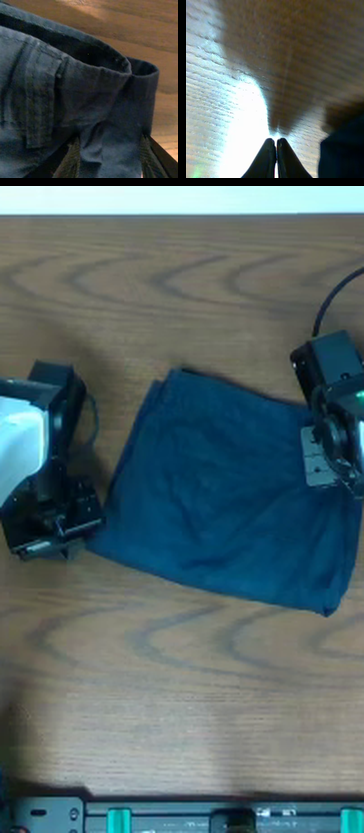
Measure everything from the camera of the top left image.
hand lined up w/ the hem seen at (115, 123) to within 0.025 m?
Yes
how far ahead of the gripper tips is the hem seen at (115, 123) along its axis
~0.3 in
